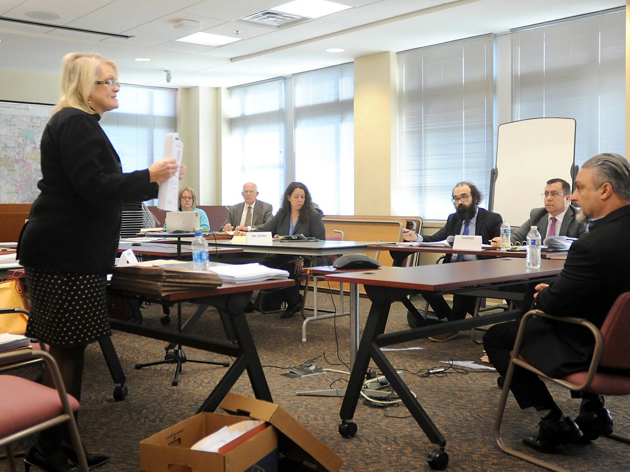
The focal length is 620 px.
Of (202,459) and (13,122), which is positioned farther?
(13,122)

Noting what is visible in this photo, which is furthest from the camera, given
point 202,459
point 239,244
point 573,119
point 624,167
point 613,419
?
point 573,119

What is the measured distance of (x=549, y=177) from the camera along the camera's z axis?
18.4ft

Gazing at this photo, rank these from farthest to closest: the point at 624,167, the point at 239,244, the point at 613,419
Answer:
the point at 239,244 > the point at 613,419 > the point at 624,167

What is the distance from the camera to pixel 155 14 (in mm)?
6319

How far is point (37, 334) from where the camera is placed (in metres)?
2.17

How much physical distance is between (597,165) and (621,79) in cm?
411

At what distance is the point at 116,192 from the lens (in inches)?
79.9

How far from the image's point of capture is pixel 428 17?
6.13m

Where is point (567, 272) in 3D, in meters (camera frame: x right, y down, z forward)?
(0.91, 0.13, 2.22)

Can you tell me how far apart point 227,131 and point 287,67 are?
6.70 ft

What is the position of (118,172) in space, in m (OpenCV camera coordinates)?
(-0.66, -0.21, 2.11)

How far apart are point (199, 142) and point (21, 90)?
263 centimetres

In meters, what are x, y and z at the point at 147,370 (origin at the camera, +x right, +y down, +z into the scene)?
(-1.02, 0.82, 3.82)

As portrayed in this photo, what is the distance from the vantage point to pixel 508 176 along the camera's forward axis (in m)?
5.97

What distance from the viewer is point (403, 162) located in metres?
7.72

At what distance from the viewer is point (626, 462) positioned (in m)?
2.32

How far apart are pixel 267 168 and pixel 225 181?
0.90 metres

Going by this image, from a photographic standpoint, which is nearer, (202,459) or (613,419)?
(202,459)

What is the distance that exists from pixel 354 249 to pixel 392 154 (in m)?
3.45

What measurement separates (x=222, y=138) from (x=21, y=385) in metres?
8.61

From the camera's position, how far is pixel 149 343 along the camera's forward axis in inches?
182

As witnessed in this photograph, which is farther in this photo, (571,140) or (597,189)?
(571,140)
